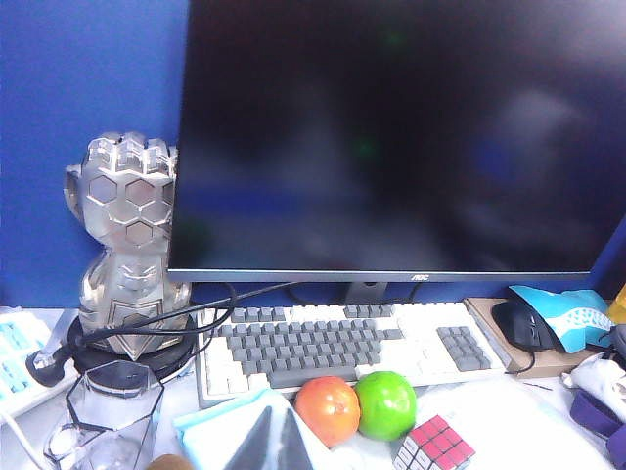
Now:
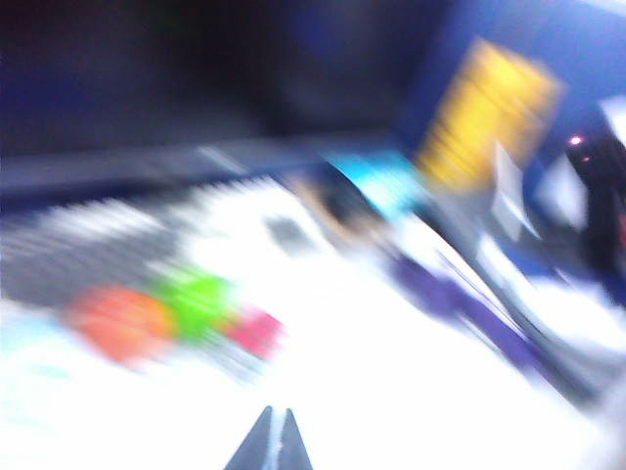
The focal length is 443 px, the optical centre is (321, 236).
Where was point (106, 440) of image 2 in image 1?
out of view
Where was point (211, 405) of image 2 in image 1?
out of view
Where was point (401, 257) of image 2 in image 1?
[584, 394]
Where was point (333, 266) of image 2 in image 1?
[507, 391]
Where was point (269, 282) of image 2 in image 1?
[443, 394]
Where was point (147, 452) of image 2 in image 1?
out of view
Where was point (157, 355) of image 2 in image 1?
[344, 440]
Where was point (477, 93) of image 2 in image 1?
out of view
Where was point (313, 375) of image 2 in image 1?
out of view
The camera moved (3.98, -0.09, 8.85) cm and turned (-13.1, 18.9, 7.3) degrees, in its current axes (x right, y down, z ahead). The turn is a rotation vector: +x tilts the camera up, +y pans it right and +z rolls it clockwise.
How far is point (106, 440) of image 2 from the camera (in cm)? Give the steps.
Match in image 1: out of view, so can't triangulate
Depth ≈ 35.2 cm
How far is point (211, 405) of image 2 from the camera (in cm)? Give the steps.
Match in image 1: out of view, so can't triangulate
Depth ≈ 44.5 cm
